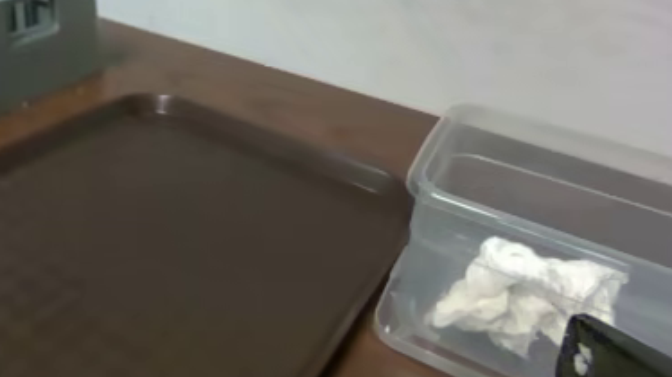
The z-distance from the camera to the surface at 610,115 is fifty-six centimetres.
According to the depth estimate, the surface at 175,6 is seventy centimetres from the camera.
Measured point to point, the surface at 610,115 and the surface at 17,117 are fifty-four centimetres apart.
